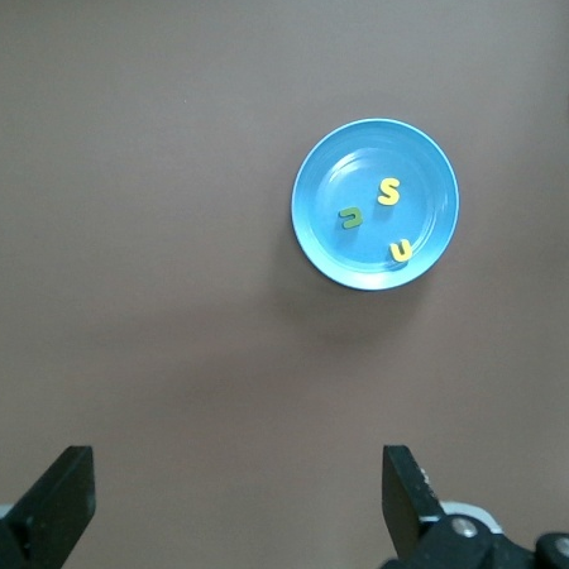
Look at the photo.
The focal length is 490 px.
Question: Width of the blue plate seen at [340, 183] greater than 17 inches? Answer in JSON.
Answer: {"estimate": false}

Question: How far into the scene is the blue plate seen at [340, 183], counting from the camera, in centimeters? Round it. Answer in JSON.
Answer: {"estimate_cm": 58}

